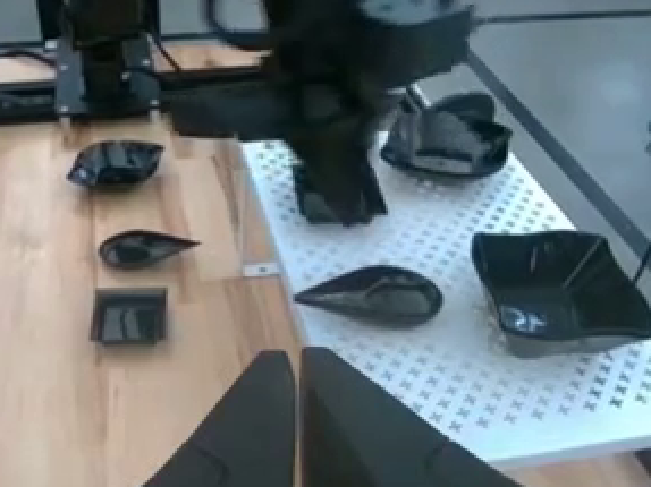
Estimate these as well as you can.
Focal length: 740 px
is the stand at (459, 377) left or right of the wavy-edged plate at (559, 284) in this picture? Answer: Left.
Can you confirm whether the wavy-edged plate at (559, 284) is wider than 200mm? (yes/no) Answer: No.
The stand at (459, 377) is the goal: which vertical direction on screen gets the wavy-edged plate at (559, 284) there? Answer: Down.
